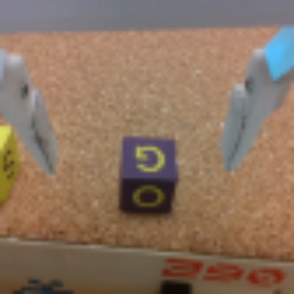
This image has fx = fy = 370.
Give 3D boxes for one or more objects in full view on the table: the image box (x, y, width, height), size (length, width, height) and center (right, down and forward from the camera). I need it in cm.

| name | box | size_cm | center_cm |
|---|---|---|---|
| purple letter cube | [119, 136, 59, 78] | [3.6, 3.4, 3.6] | [0.0, 1.9, 24.3] |

